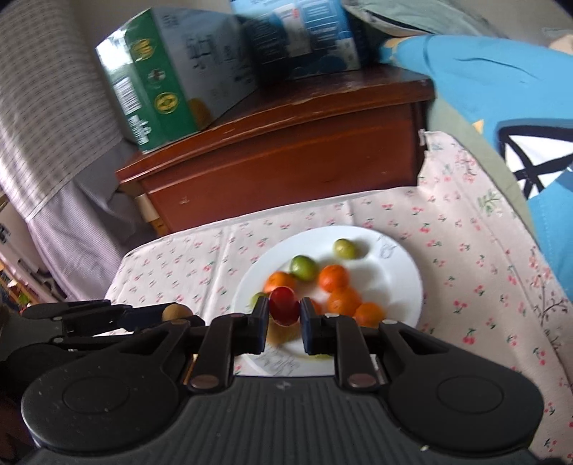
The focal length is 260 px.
estimated depth of the red tomato located at column 284, row 309 = 14 centimeters
estimated depth of the plate located at column 401, row 283 = 25 centimeters
estimated depth of the spot at column 184, row 293 = 36 centimeters
